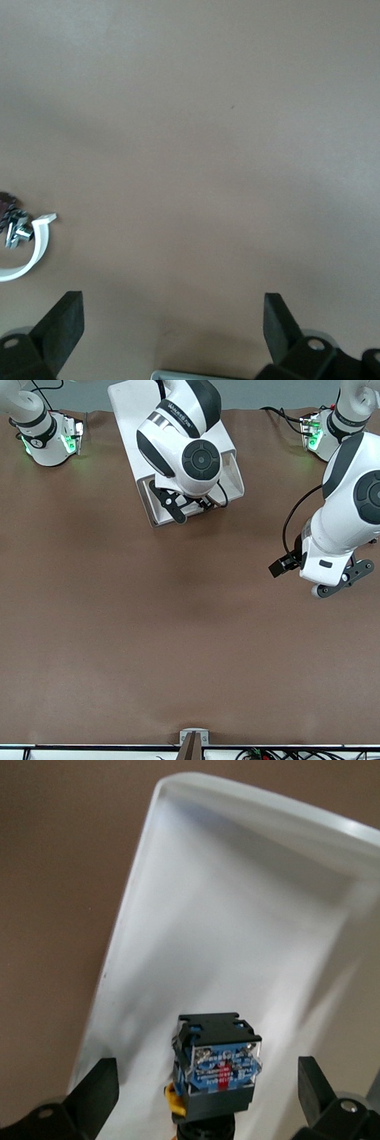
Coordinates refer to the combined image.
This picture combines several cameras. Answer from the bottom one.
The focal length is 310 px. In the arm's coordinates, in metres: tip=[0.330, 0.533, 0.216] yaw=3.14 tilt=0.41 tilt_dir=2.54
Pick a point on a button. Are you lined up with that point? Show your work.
Button: pixel (217, 1067)
Going straight down, the gripper lands at: (208, 1062)
Error right in the image: about -0.002 m
Error up in the image: about 0.016 m
Image right, in the arm's axes = (cos(yaw), sin(yaw)) = (cos(3.14), sin(3.14)) = (-1.000, 0.002)
Image up, in the arm's axes = (-sin(yaw), cos(yaw)) = (-0.002, -1.000)
Move = error right * image right + error up * image up = -0.002 * (-1.000, 0.002) + 0.016 * (-0.002, -1.000) = (0.002, -0.016) m
New position = tip + move = (0.330, 0.533) + (0.002, -0.016) = (0.332, 0.517) m
Distance to move = sqrt(0.002^2 + (-0.016)^2) = 0.016 m
Lined up (within 0.02 m)? 0.016 < 0.02, so yes
